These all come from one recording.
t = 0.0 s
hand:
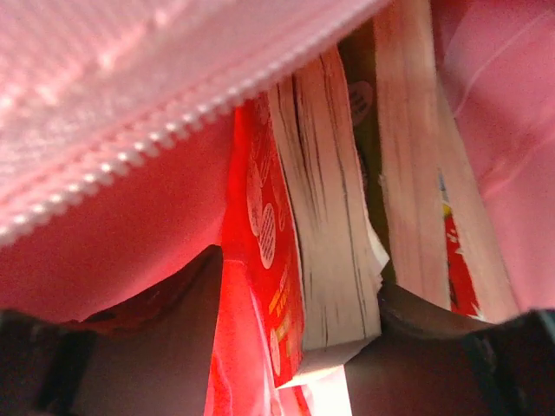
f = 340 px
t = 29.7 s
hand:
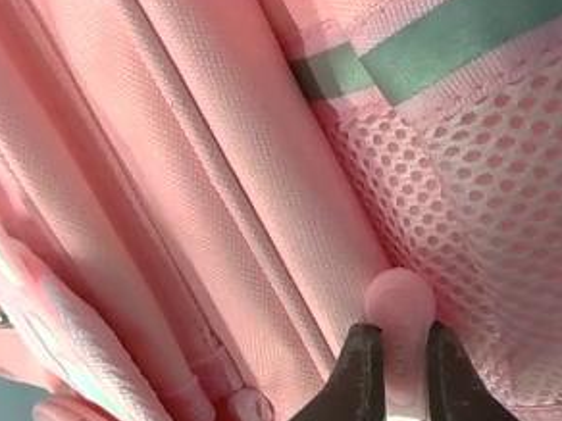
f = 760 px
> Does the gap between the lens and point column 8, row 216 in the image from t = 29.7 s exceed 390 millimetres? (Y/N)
N.
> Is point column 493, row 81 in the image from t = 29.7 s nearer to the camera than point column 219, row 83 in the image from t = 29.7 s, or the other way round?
Point column 493, row 81 in the image from t = 29.7 s.
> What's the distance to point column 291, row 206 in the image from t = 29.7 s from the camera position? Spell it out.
One hundred thirty-four millimetres.
